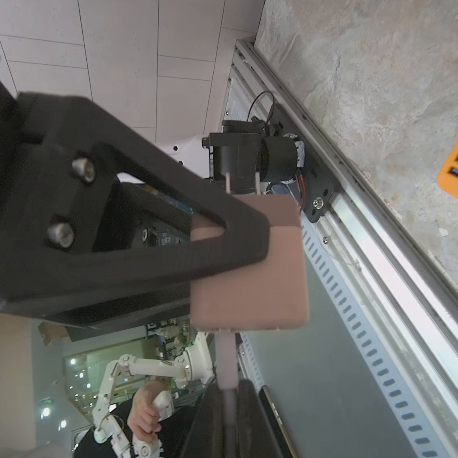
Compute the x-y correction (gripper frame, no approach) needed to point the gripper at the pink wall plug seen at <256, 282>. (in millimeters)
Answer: 9 right; 31 up
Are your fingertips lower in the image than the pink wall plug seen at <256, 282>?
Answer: yes
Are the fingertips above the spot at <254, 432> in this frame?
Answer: yes
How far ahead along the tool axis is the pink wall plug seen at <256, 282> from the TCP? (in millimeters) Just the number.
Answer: 17
